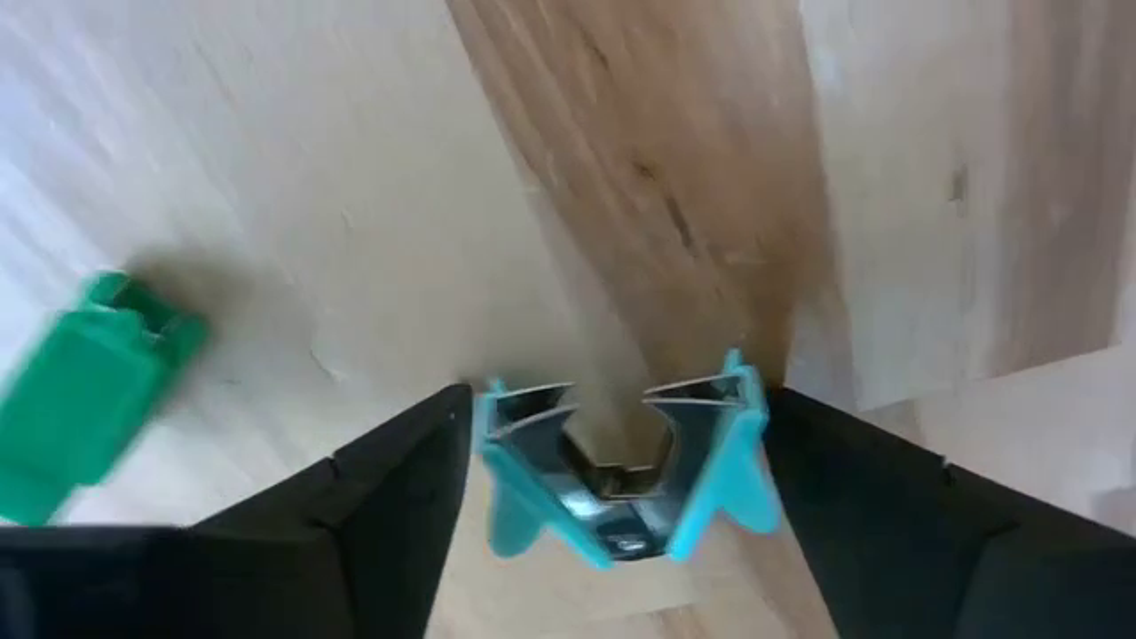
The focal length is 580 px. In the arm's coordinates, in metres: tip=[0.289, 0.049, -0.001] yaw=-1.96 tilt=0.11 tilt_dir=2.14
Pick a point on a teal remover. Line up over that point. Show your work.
Teal remover: at (620, 478)
Going straight down, the gripper lands at: (625, 417)
Gap right in the image ~ 0.000 m
Gap up in the image ~ -0.007 m
Image right, in the arm's axes = (cos(yaw), sin(yaw)) = (cos(-1.96), sin(-1.96)) = (-0.379, -0.925)
Image up, in the arm's axes = (-sin(yaw), cos(yaw)) = (0.925, -0.379)
Move = gap right * image right + gap up * image up = 0.000 * (-0.379, -0.925) + (-0.007) * (0.925, -0.379) = (-0.006, 0.003) m
Goal = tip + move = (0.289, 0.049) + (-0.006, 0.003) = (0.283, 0.052) m
Distance to move = sqrt((-0.006)**2 + 0.003**2) = 0.007 m
Already lined up (within 0.02 m)? 0.007 < 0.02, so yes
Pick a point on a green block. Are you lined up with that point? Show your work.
Green block: at (80, 394)
Going straight down, the gripper lands at: (625, 417)
Gap right in the image ~ -0.085 m
Gap up in the image ~ 0.017 m
Image right, in the arm's axes = (cos(yaw), sin(yaw)) = (cos(-1.96), sin(-1.96)) = (-0.379, -0.925)
Image up, in the arm's axes = (-sin(yaw), cos(yaw)) = (0.925, -0.379)
Move = gap right * image right + gap up * image up = -0.085 * (-0.379, -0.925) + 0.017 * (0.925, -0.379) = (0.048, 0.072) m
Goal = tip + move = (0.289, 0.049) + (0.048, 0.072) = (0.337, 0.121) m
Distance to move = sqrt(0.048**2 + 0.072**2) = 0.087 m
Lined up (within 0.02 m)? 0.087 >= 0.02, so no
